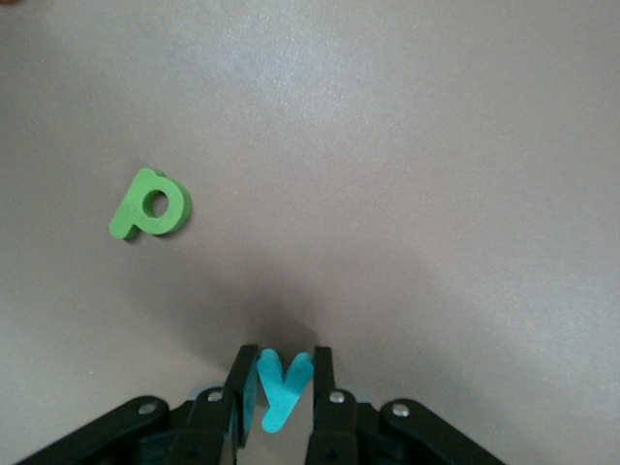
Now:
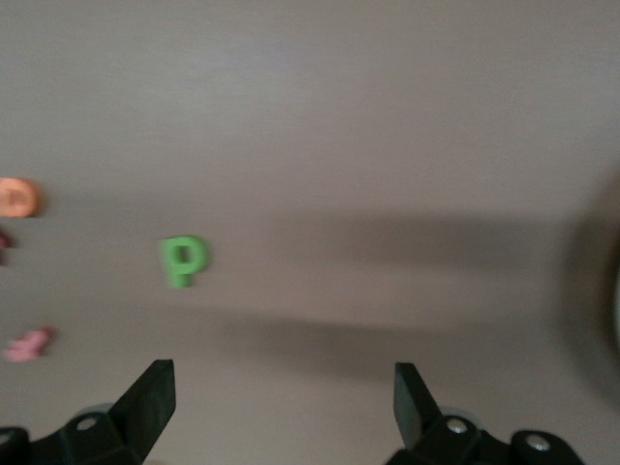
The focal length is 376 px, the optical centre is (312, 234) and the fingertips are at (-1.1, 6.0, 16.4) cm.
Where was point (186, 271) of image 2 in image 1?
[143, 225]
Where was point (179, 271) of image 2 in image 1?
[136, 220]
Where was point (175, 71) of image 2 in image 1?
out of view
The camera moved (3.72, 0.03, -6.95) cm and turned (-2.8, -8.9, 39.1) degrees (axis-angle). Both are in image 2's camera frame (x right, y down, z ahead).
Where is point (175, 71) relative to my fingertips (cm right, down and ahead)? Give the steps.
Match in image 1: out of view, so can't triangulate
Estimated depth: about 21.6 cm
Right of the camera = (x - centre x) * depth / focal length = (175 - 312) * 21.6 / 376 = -7.9 cm
Down from the camera = (y - centre y) * depth / focal length = (71 - 234) * 21.6 / 376 = -9.4 cm
From the fingertips = (right, down, depth) - fingertips = (-7.9, -9.4, 21.6) - (-1.1, 6.0, 16.4) = (-6.8, -15.4, 5.2) cm
Between the fingers? no
